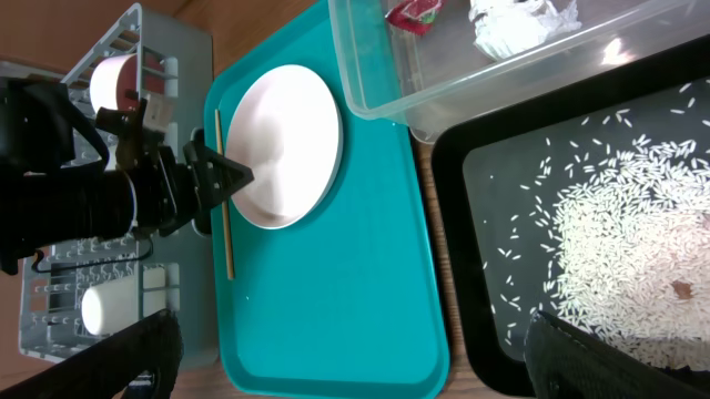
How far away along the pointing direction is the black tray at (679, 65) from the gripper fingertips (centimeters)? 15 cm from the fingertips.
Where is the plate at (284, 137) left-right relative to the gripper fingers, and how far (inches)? My estimate is 3 in left.
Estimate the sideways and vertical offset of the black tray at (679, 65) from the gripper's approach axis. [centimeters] Go 19 cm right and 6 cm up.
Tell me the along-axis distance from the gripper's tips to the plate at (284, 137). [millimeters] About 342 mm, forward only.
